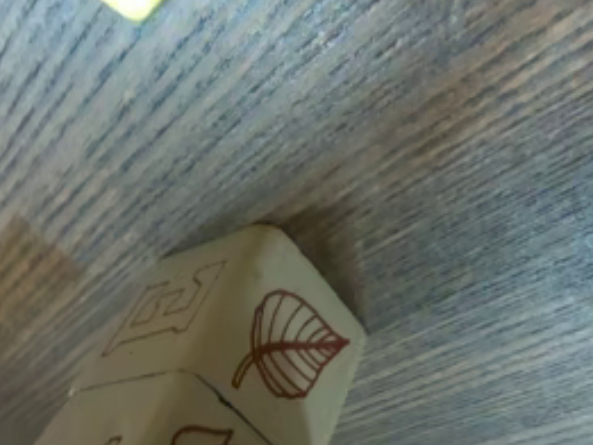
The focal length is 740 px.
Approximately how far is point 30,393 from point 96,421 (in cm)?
10.4

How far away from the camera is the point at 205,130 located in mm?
111

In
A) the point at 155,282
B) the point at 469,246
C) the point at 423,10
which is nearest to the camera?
the point at 423,10

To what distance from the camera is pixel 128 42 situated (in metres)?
0.10

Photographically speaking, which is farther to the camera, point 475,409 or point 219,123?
point 475,409

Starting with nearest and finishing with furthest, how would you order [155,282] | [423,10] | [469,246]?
[423,10] → [469,246] → [155,282]

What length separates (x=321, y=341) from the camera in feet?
0.39

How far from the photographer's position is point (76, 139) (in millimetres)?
123

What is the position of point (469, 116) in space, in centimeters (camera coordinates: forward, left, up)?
(9.3, -2.2, 1.3)

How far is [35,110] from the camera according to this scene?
12.2cm

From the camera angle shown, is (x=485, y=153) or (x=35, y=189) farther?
(x=35, y=189)

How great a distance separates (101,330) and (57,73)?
0.07m

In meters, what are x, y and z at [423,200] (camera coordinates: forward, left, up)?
(0.105, -0.018, 0.003)

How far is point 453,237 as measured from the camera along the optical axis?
10.7 centimetres

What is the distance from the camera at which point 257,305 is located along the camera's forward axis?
11.1 cm

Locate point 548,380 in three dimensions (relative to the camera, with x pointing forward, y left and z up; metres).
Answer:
(0.121, -0.043, -0.027)

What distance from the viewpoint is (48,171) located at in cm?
13.1

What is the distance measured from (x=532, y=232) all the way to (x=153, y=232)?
66mm

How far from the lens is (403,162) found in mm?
102

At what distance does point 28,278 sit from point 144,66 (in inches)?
2.73

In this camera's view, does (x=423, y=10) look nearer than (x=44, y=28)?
Yes

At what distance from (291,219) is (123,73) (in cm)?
3.3

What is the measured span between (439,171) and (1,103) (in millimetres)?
72
